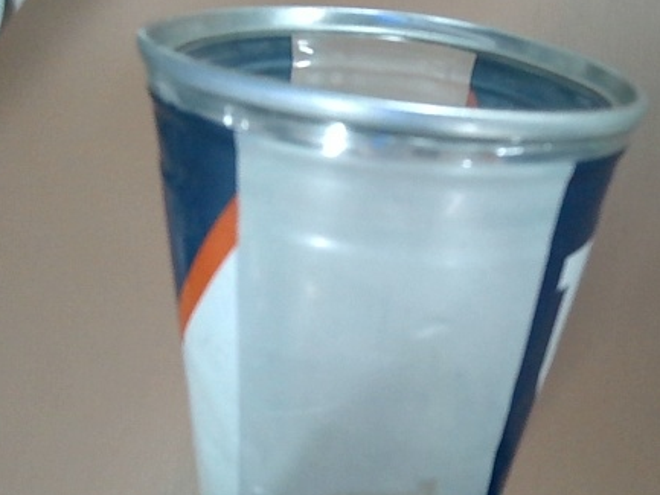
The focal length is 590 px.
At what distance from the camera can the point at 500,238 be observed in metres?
0.090

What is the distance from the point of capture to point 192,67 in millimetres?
84

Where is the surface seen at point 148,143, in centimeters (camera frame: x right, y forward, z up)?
(-11.1, 38.2, 6.4)

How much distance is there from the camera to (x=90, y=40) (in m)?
0.392

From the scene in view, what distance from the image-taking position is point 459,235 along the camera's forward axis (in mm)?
86

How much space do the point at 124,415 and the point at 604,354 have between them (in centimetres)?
29.3

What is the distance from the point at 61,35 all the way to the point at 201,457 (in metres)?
0.368

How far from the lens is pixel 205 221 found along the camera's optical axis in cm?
8.9

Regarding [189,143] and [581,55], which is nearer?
[189,143]

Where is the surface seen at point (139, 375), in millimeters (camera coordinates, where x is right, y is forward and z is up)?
(-116, 372, -79)

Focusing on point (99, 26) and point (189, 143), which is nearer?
point (189, 143)

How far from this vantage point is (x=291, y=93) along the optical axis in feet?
0.255

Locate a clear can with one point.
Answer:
(386, 332)

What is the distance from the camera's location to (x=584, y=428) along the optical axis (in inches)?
12.94

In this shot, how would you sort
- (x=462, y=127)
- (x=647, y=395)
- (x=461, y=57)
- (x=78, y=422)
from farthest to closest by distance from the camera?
(x=78, y=422), (x=647, y=395), (x=461, y=57), (x=462, y=127)

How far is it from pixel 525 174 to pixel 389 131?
0.081 feet

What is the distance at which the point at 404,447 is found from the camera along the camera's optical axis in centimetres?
8.9

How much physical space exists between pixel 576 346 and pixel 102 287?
291 mm
